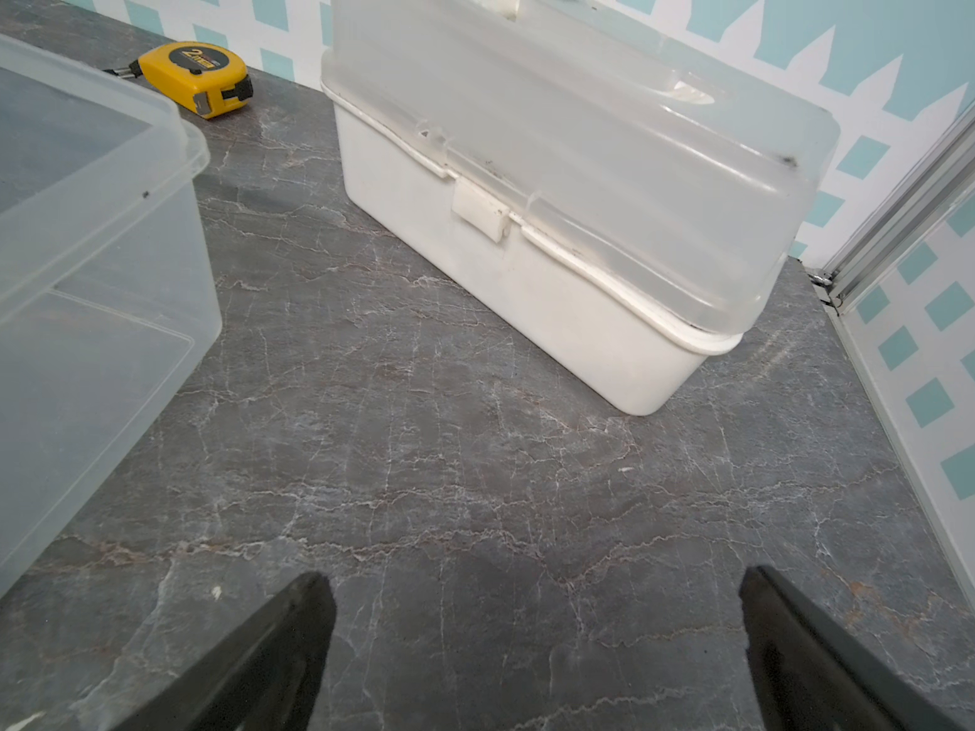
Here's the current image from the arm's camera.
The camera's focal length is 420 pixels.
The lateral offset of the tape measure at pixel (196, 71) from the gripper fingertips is nine inches left.
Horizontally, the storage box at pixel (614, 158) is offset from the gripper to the right.
